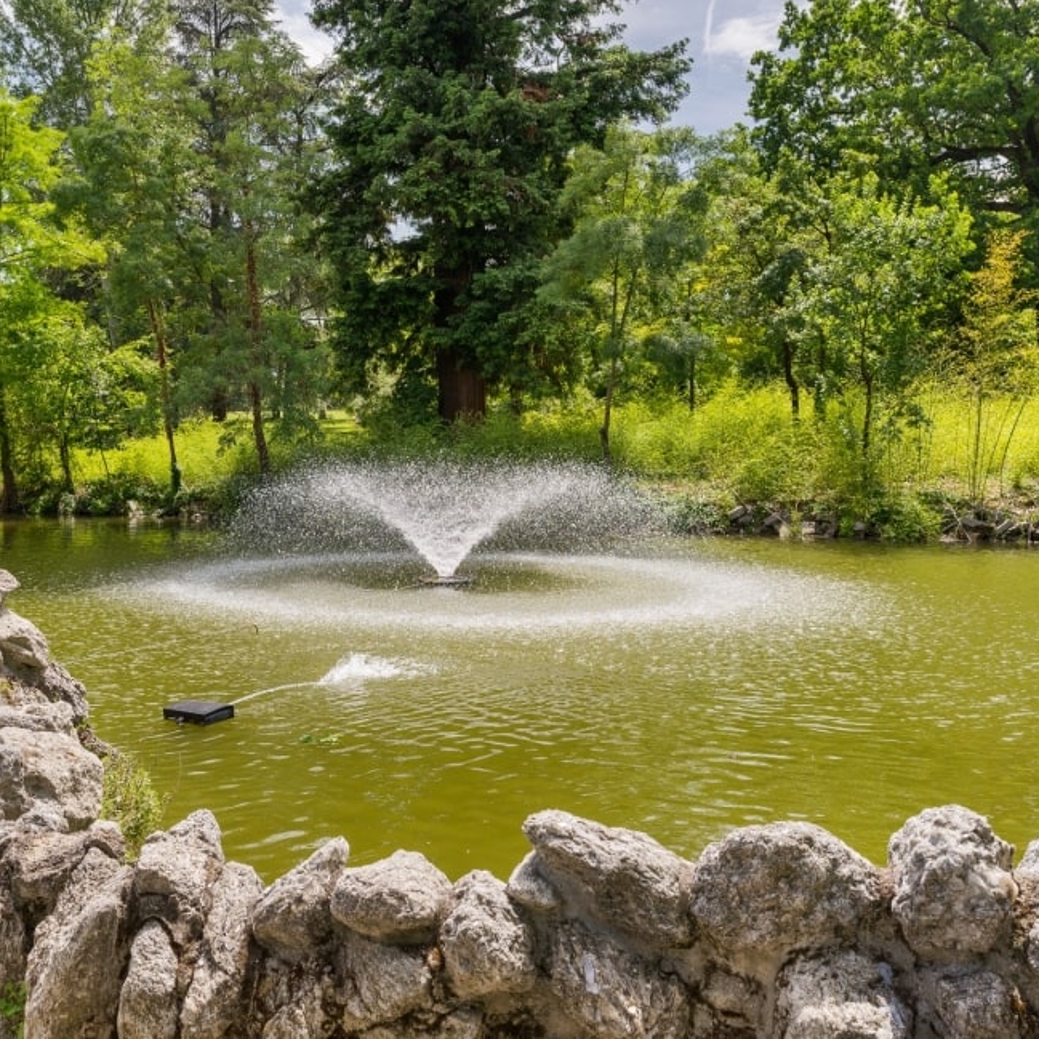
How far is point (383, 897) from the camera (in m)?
3.252
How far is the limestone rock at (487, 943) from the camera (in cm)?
318.0
